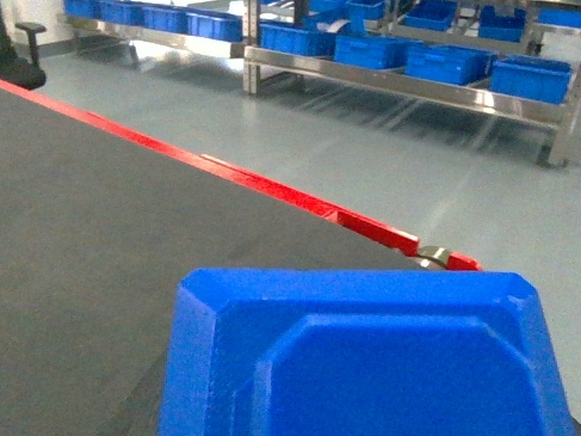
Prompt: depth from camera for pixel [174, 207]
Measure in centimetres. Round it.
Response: It's roughly 54 centimetres from the lens.

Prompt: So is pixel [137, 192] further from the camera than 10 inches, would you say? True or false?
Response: True

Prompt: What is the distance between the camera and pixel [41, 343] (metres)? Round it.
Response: I'd estimate 0.36 metres.

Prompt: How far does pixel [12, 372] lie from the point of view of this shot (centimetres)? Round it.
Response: That's 34 centimetres.

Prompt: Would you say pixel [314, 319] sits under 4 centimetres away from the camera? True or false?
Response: False

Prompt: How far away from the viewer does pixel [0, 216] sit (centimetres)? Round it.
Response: Looks like 52 centimetres.

